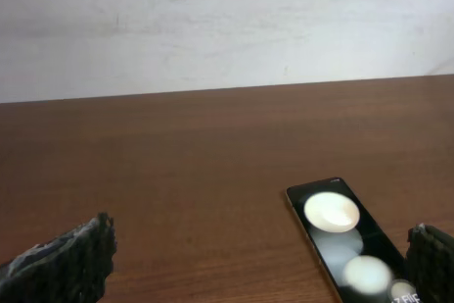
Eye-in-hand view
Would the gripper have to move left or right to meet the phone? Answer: For the phone, it's right.
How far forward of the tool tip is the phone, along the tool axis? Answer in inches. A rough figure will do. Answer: Around 5 inches forward.
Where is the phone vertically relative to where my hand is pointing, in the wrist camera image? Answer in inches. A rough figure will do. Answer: About 6 inches down.
